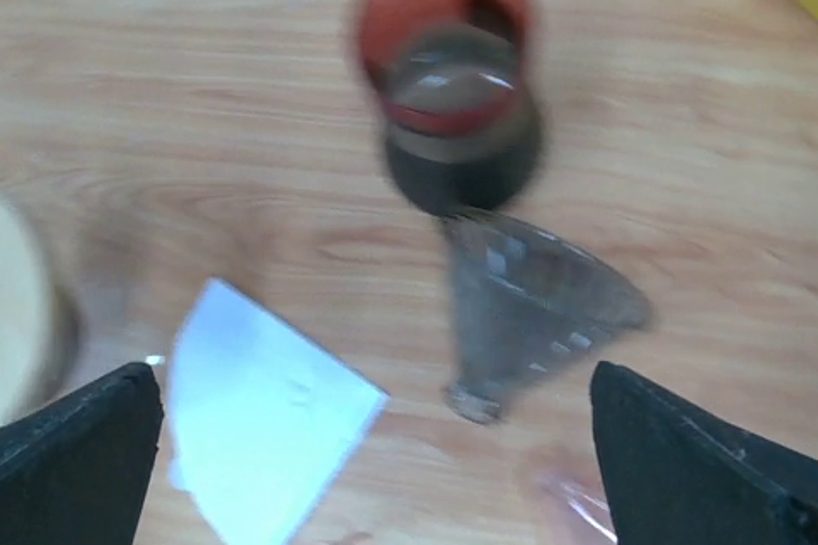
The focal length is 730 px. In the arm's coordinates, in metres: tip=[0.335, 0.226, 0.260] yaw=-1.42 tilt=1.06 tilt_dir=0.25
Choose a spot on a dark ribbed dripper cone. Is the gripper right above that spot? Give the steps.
Dark ribbed dripper cone: pixel (546, 302)
Spot straight below the gripper: (448, 405)
Offset right in the image ≈ 0.049 m
Offset up in the image ≈ 0.041 m
Image right, in the arm's axes = (cos(yaw), sin(yaw)) = (cos(-1.42), sin(-1.42)) = (0.150, -0.989)
Image up, in the arm's axes = (-sin(yaw), cos(yaw)) = (0.989, 0.150)
Move = offset right × image right + offset up × image up = 0.049 × (0.150, -0.989) + 0.041 × (0.989, 0.150) = (0.048, -0.042) m
Goal = tip + move = (0.335, 0.226) + (0.048, -0.042) = (0.383, 0.184) m
Length of the move = √(0.048² + (-0.042)²) = 0.064 m
Lined up (within 0.02 m)? 0.064 ≥ 0.02, so no
